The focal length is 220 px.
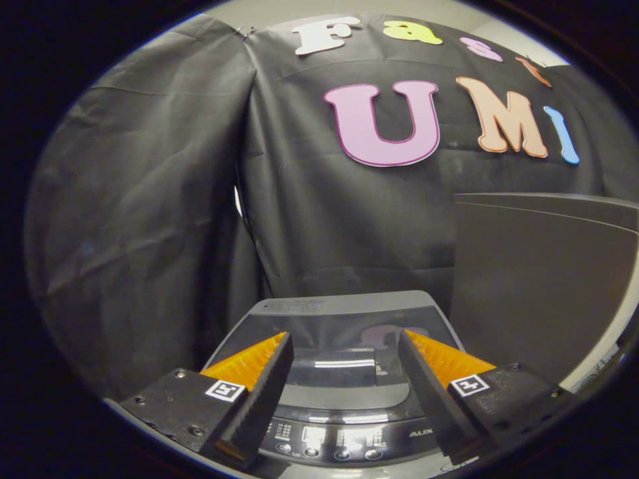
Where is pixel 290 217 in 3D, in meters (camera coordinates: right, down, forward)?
(-0.074, -0.063, 0.548)

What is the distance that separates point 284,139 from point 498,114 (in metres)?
0.593

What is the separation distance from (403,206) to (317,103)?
14.89 inches

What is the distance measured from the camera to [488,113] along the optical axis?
0.348 meters

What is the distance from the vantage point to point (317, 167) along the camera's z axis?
50.3cm

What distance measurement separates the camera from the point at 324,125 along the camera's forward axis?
0.472 m

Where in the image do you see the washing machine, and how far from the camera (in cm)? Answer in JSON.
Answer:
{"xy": [317, 308], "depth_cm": 39.0}

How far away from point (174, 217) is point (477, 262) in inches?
18.81

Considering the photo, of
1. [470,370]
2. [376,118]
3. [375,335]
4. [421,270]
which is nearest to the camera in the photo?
[470,370]

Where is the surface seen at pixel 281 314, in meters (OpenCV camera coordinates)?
(-0.074, 0.158, 0.383)

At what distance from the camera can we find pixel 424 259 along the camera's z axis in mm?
506

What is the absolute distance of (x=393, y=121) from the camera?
43.2cm

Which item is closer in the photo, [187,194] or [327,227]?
[187,194]

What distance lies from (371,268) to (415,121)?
44.4cm

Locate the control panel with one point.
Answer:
(343, 440)

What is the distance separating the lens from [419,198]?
471 mm

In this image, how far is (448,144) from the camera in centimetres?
41.5

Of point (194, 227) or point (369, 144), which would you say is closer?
point (194, 227)

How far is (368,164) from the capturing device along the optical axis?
47.6 centimetres
